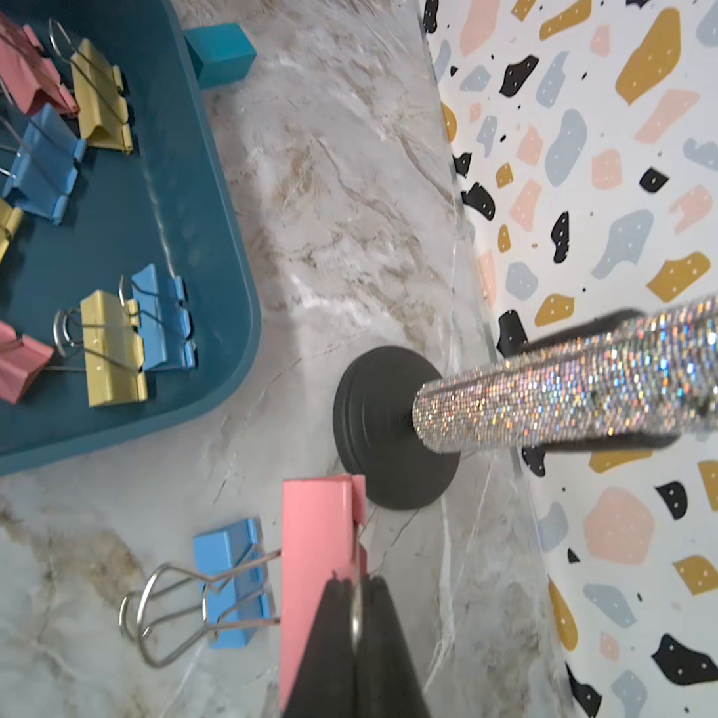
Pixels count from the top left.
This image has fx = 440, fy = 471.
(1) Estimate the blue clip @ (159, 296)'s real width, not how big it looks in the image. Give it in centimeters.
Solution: 2.8 centimeters or so.
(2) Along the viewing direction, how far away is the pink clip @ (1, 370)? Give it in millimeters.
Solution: The pink clip @ (1, 370) sits about 189 millimeters away.
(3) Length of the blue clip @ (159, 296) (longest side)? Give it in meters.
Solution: About 0.049 meters, I think.
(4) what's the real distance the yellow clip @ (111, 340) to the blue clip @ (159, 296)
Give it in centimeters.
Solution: My estimate is 3.3 centimeters.
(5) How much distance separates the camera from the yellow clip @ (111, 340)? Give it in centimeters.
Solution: Roughly 22.0 centimeters.
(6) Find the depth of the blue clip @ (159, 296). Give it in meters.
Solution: 0.239 meters or so.
